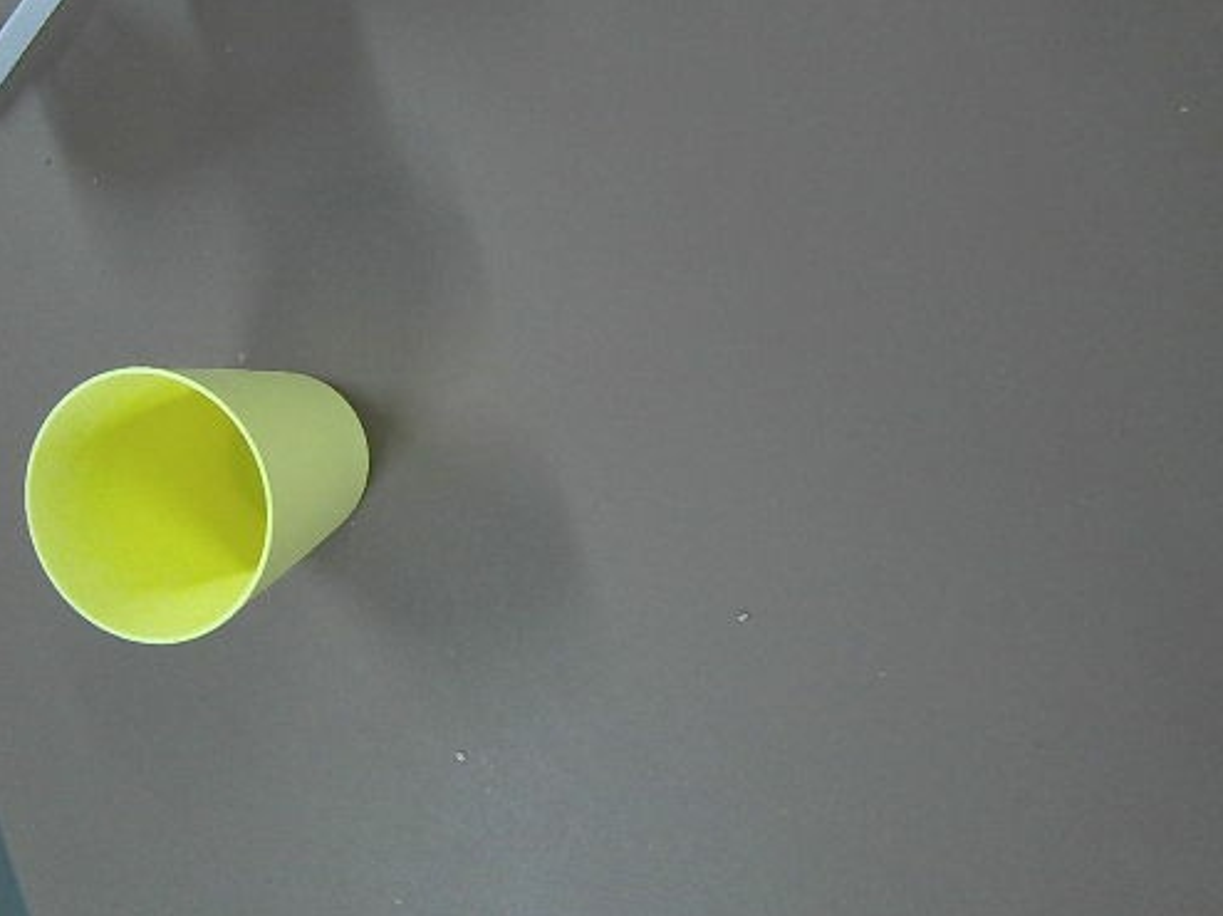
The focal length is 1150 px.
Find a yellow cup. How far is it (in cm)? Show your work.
Position in the image: (181, 498)
Edge pixels: (25, 503), (354, 511)
Span in the image = √((354 − 25)² + (511 − 503)²) = 329 px
Physical span ≈ 9.7 cm
Depth = focal length × physical span / span in the image = 1150 × 9.7 / 329 = 33.9 cm
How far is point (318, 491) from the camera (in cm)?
34.6
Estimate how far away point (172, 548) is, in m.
0.360
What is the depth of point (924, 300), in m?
0.344
